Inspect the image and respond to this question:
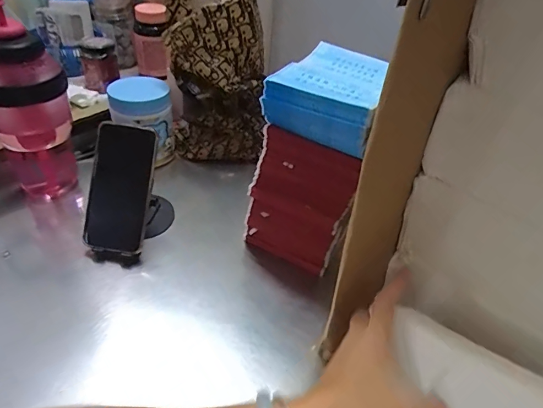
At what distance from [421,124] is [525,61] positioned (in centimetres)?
8.9

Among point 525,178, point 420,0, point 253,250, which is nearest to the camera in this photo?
point 420,0

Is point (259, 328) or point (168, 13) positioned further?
point (168, 13)

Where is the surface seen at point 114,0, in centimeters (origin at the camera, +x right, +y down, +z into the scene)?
(-31.9, -41.4, 83.4)

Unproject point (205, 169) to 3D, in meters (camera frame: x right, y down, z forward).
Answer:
(-0.118, -0.061, 0.744)

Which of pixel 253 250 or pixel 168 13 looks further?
pixel 168 13

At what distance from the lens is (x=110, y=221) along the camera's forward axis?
54.6 cm

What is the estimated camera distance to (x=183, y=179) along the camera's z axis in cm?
72.3

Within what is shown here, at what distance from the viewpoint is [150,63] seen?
32.56 inches

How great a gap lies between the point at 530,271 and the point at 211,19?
1.700 feet

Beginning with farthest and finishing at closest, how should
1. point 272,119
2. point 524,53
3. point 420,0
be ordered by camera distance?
point 272,119
point 524,53
point 420,0

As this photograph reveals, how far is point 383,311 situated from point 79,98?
0.650 metres

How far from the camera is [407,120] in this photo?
321mm

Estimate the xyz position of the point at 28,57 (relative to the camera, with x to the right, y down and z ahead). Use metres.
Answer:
(-0.309, -0.186, 0.524)

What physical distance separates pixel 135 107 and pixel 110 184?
0.194 metres

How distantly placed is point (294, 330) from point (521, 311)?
0.782ft

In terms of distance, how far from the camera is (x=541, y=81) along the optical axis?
1.064ft

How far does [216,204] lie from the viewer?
2.197ft

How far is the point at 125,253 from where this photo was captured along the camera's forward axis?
0.549m

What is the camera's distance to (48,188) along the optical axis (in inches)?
25.98

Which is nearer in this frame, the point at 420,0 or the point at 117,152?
the point at 420,0

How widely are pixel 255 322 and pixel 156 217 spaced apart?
0.230 metres

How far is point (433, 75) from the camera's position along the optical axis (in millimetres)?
310
